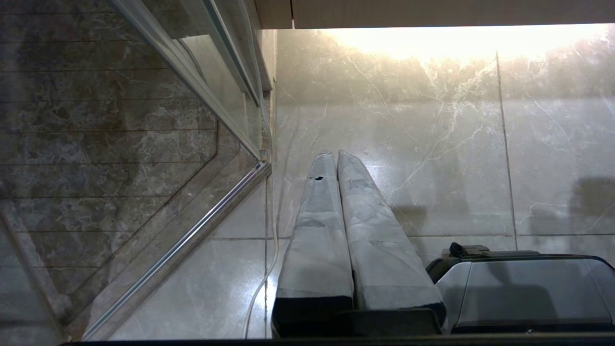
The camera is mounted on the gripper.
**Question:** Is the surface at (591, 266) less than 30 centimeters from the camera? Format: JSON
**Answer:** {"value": false}

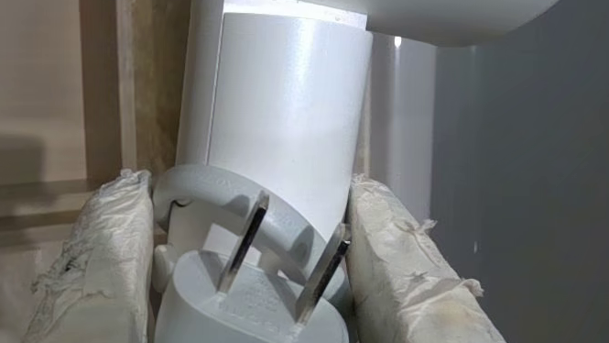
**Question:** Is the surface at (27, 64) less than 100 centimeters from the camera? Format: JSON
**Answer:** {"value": true}

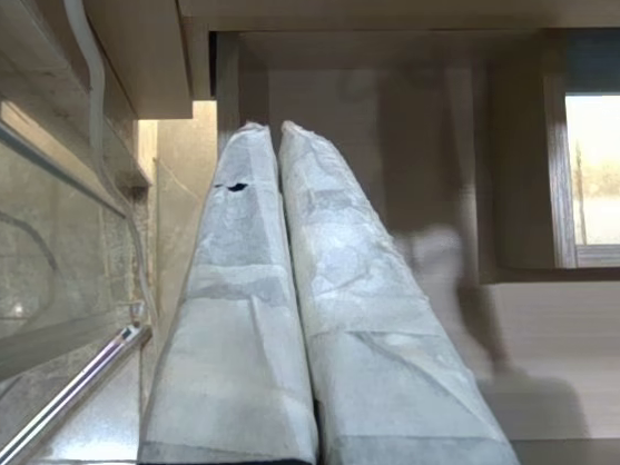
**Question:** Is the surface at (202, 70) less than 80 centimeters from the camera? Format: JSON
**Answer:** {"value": true}

